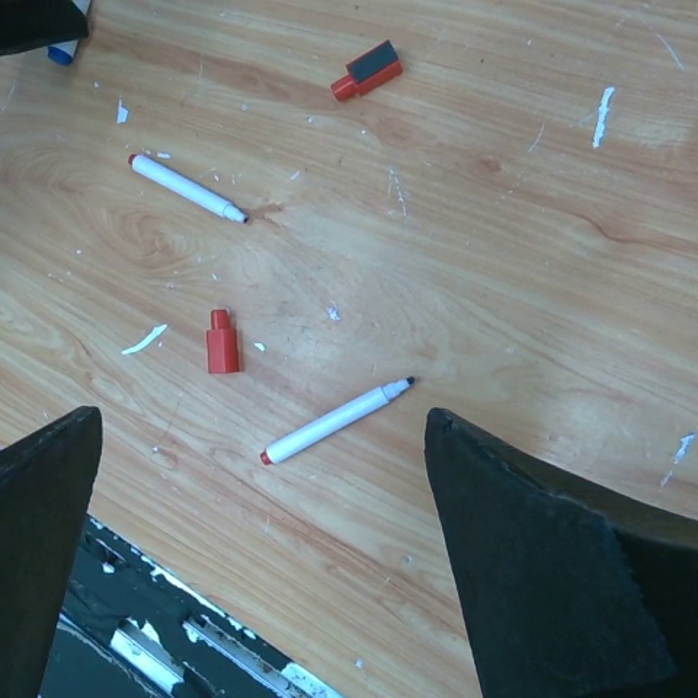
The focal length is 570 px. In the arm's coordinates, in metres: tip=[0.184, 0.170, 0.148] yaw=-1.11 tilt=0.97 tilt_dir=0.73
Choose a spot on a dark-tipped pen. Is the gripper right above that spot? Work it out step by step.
Dark-tipped pen: at (336, 422)
Spot straight below the gripper: (353, 400)
Offset right in the image ≈ -0.008 m
Offset up in the image ≈ -0.011 m
Image right, in the arm's axes = (cos(yaw), sin(yaw)) = (cos(-1.11), sin(-1.11)) = (0.445, -0.896)
Image up, in the arm's axes = (-sin(yaw), cos(yaw)) = (0.896, 0.445)
Move = offset right × image right + offset up × image up = -0.008 × (0.445, -0.896) + (-0.011) × (0.896, 0.445) = (-0.013, 0.002) m
New position = tip + move = (0.184, 0.170) + (-0.013, 0.002) = (0.171, 0.172) m
Distance to move = √((-0.013)² + 0.002²) = 0.013 m
Lined up (within 0.02 m)? 0.013 < 0.02, so yes
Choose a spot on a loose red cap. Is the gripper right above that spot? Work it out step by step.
Loose red cap: at (223, 342)
Spot straight below the gripper: (353, 400)
Offset right in the image ≈ -0.067 m
Offset up in the image ≈ 0.029 m
Image right, in the arm's axes = (cos(yaw), sin(yaw)) = (cos(-1.11), sin(-1.11)) = (0.445, -0.896)
Image up, in the arm's axes = (-sin(yaw), cos(yaw)) = (0.896, 0.445)
Move = offset right × image right + offset up × image up = -0.067 × (0.445, -0.896) + 0.029 × (0.896, 0.445) = (-0.004, 0.073) m
New position = tip + move = (0.184, 0.170) + (-0.004, 0.073) = (0.180, 0.243) m
Distance to move = √((-0.004)² + 0.073²) = 0.073 m
Lined up (within 0.02 m)? 0.073 ≥ 0.02, so no
